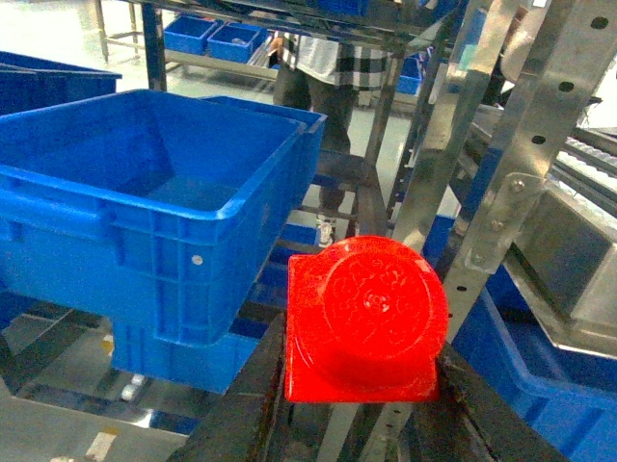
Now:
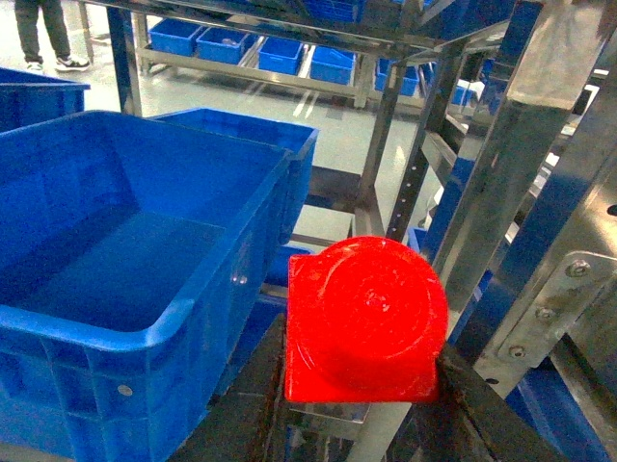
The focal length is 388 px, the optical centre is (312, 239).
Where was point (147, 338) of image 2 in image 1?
[217, 214]
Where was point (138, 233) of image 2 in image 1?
[174, 193]
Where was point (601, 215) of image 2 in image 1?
[528, 144]
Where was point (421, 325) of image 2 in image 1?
on the gripper
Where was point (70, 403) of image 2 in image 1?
[158, 271]
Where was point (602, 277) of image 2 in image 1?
[534, 193]
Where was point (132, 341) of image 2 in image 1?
[207, 215]
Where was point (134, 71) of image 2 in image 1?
[162, 62]
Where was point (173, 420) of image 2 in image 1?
[223, 295]
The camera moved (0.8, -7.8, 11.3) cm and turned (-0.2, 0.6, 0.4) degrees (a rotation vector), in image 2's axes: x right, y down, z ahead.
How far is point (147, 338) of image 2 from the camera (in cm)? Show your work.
Same point in image 1: (217, 214)
Lens distortion: small
Without the rotation = (217, 214) rotated by (0.2, -0.6, -0.4) degrees = (212, 213)
Shift in y = 213 - 338 = -125 px
Pixels from centre = 213 - 239 = -26 px
Depth = (focal length * move down - pixels from centre * move ahead) / shift = (388 * (-7.8) - (-26) * 11.3) / (-125) = (-3026.4 - (-293.8)) / (-125) = -2732.6 / (-125) = 21.9 cm
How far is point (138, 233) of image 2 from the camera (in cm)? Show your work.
Same point in image 1: (174, 193)
Lens distortion: small
Without the rotation = (174, 193) rotated by (0.2, -0.6, -0.4) degrees = (169, 192)
Shift in y = 192 - 233 = -41 px
Pixels from centre = 192 - 239 = -47 px
Depth = (focal length * move down - pixels from centre * move ahead) / shift = (388 * (-7.8) - (-47) * 11.3) / (-41) = (-3026.4 - (-531.1)) / (-41) = -2495.3 / (-41) = 60.9 cm
